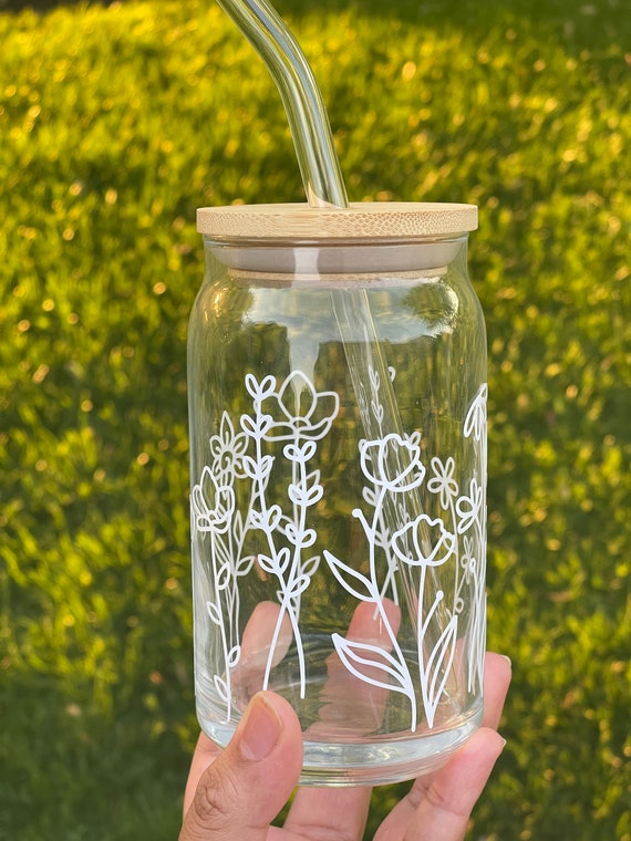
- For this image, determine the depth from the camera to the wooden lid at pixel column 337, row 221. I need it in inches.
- 15.4 in
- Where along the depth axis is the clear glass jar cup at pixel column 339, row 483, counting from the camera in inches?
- 17.2 in
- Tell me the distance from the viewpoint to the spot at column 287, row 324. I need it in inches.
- 16.8 in
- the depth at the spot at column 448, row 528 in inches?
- 17.5 in
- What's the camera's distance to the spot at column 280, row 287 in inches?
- 16.6 in
